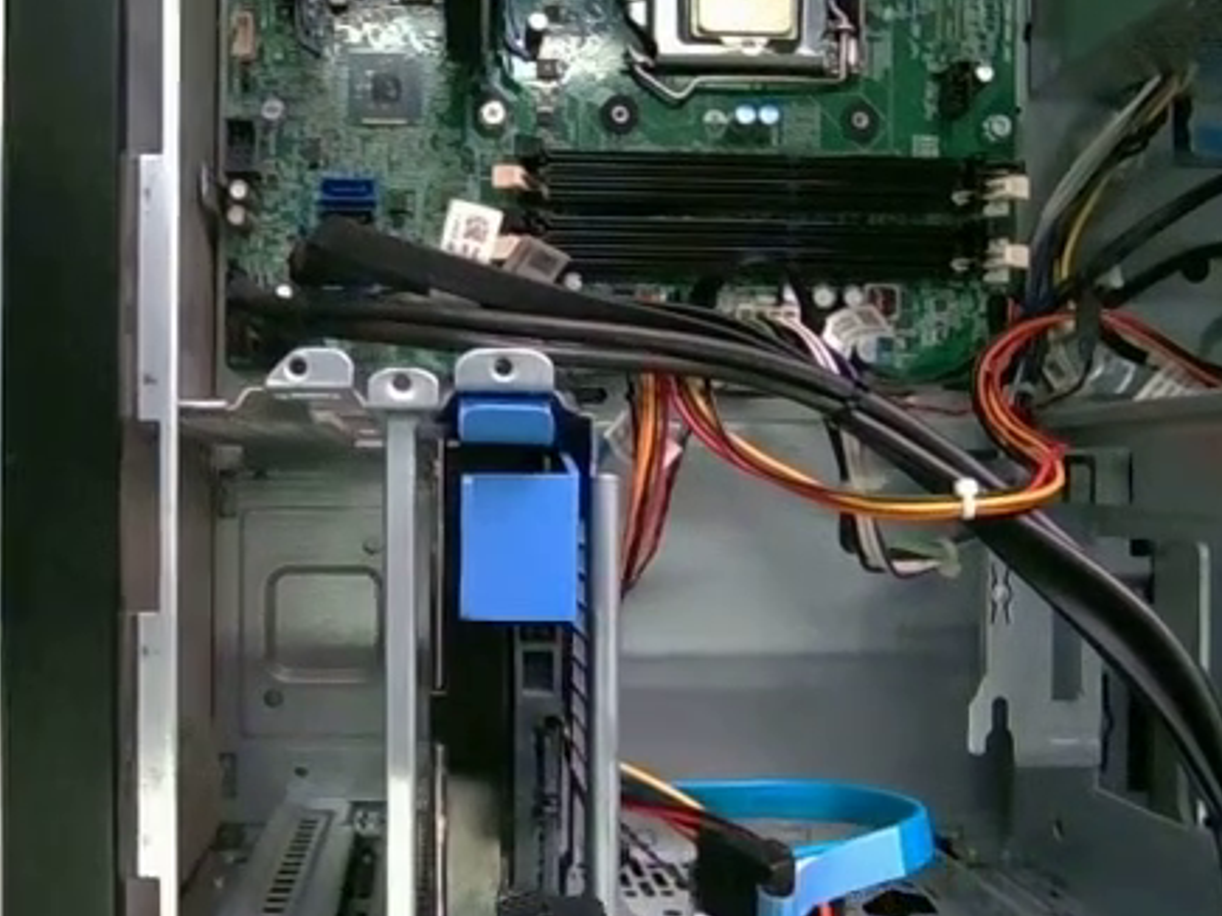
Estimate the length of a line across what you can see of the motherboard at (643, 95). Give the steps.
True size ≈ 24.3 cm
Opposite edges: (223, 95), (1015, 95)
Size in the image = 1015 - 223 = 792 px
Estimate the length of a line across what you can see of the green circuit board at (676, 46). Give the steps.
True size ≈ 24.1 cm
Opposite edges: (231, 46), (1018, 46)
Size in the image = 1018 - 231 = 787 px
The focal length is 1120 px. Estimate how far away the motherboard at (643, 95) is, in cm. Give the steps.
Distance = focal length × true size / size in the image = 1120 × 24.3 / 792 = 34.4 cm
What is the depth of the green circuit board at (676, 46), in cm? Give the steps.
Distance = focal length × true size / size in the image = 1120 × 24.1 / 787 = 34.3 cm
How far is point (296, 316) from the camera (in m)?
0.285
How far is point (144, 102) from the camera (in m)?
0.182
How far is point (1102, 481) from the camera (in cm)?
30.1
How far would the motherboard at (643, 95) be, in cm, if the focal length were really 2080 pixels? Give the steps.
Distance = focal length × true size / size in the image = 2080 × 24.3 / 792 = 63.8 cm
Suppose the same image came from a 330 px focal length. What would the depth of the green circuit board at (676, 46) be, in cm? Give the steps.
Distance = focal length × true size / size in the image = 330 × 24.1 / 787 = 10.1 cm
